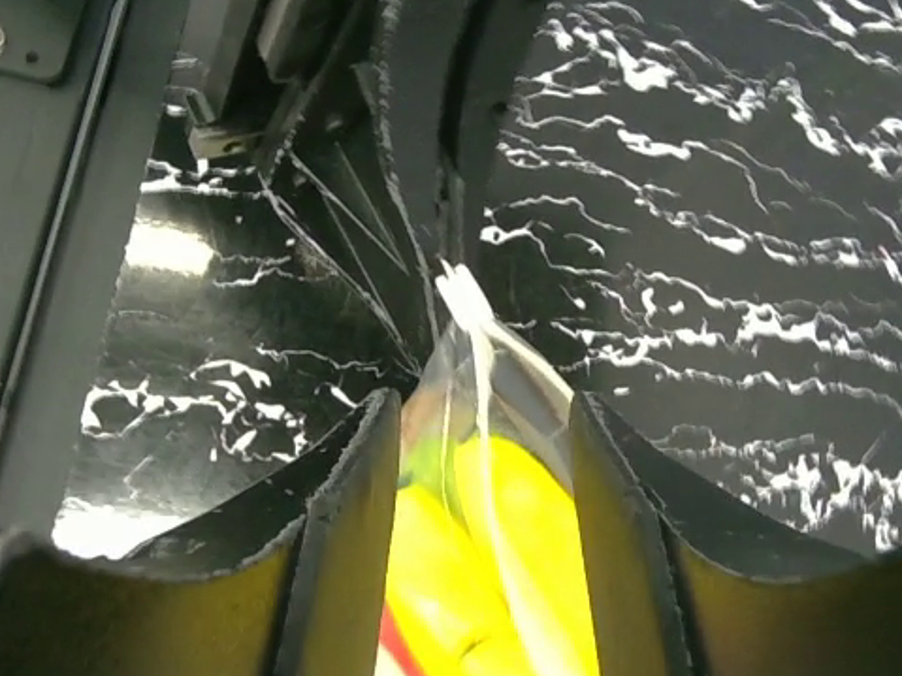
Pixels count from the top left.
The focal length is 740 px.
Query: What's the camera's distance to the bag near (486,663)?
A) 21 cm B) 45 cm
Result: A
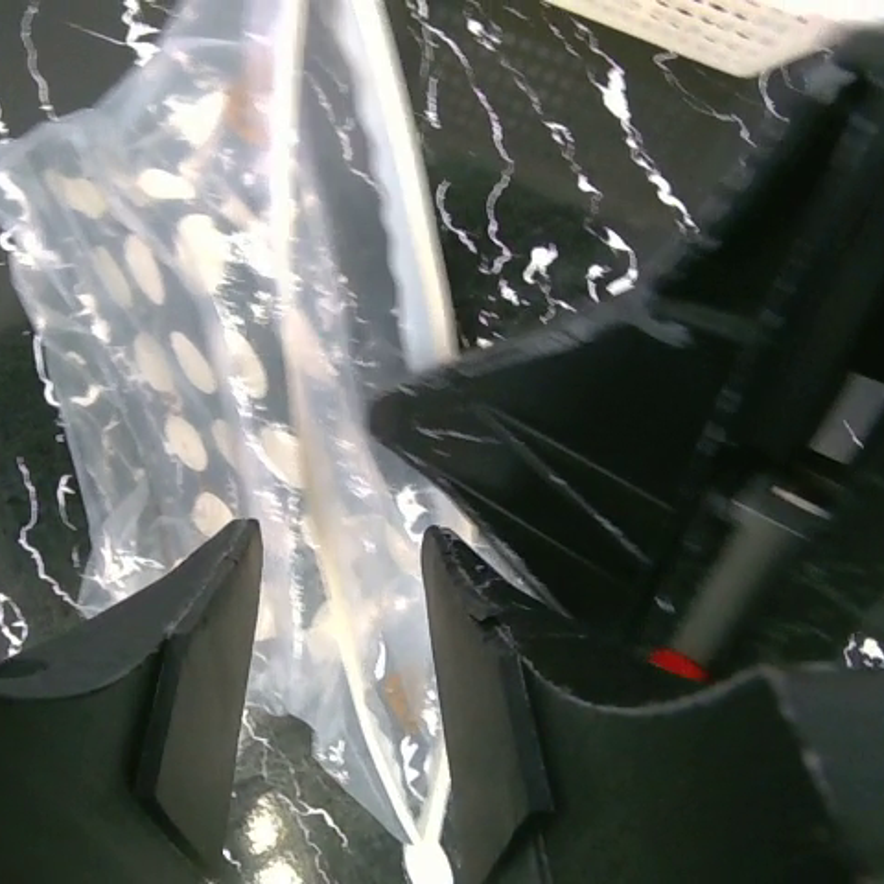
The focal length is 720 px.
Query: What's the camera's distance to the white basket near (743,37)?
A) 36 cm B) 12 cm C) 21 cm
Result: A
